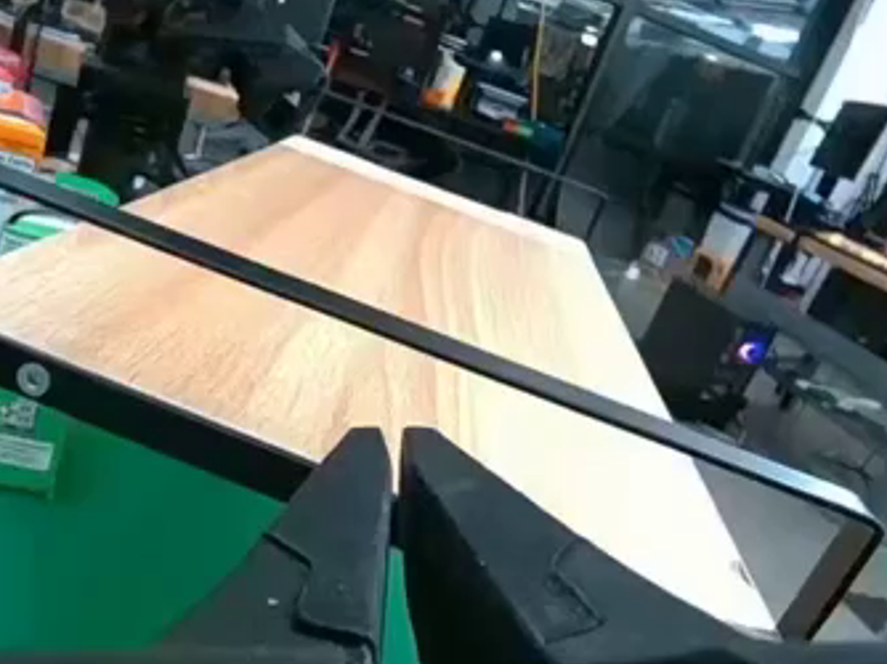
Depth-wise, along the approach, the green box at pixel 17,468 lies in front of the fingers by 21.6 cm.
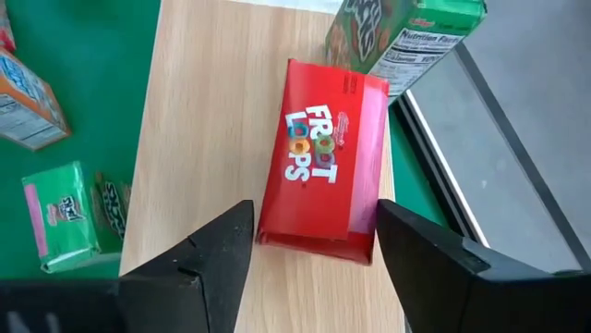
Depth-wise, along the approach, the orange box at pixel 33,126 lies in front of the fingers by 20.0 cm.
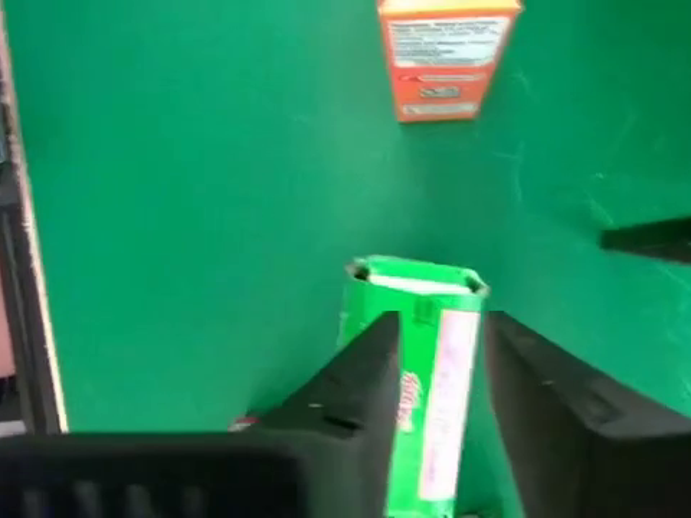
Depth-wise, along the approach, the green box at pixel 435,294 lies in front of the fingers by 1.7 cm.
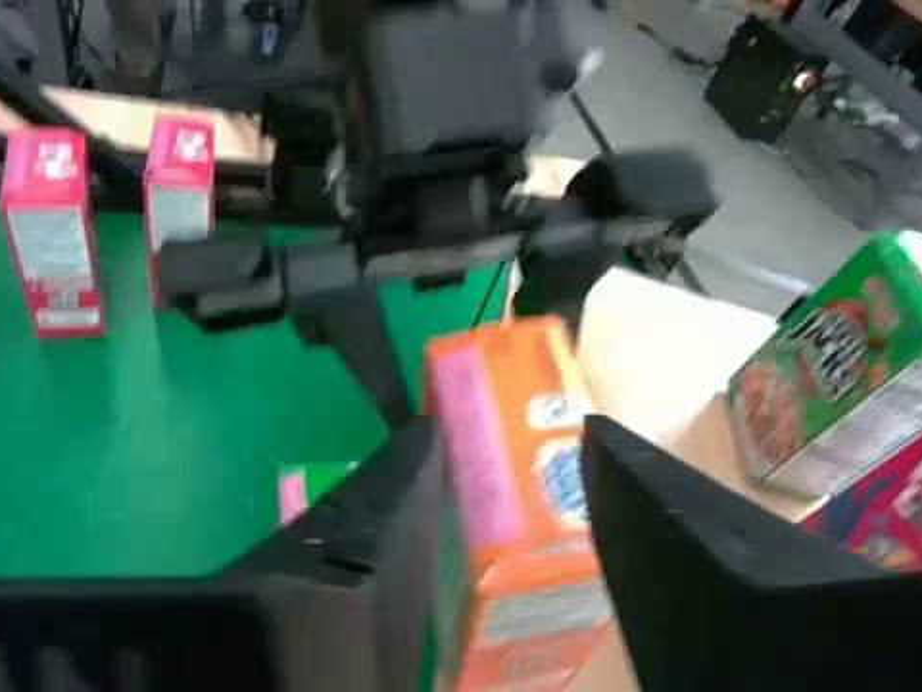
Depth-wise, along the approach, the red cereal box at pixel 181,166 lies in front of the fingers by 32.3 cm.
